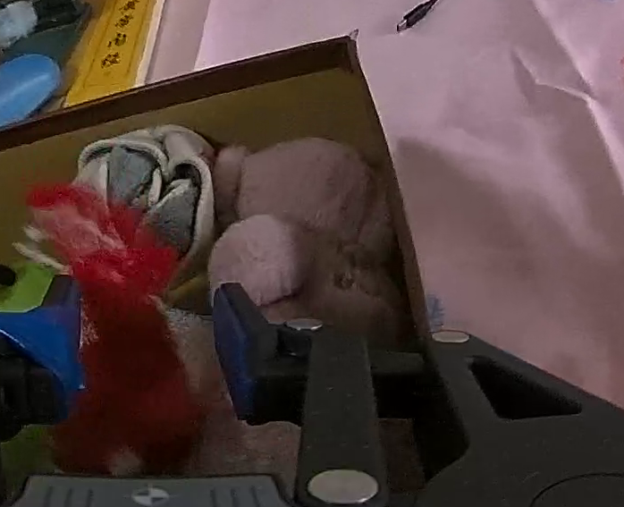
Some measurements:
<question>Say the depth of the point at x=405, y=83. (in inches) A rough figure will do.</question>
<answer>approx. 15 in</answer>
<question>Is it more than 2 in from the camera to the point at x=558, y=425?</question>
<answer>yes</answer>
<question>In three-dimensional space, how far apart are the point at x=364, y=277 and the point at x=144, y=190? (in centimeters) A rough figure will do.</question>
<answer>approx. 8 cm</answer>
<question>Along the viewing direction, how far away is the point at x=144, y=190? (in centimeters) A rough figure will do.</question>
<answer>approx. 21 cm</answer>
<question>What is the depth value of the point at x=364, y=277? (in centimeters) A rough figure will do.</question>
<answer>approx. 20 cm</answer>
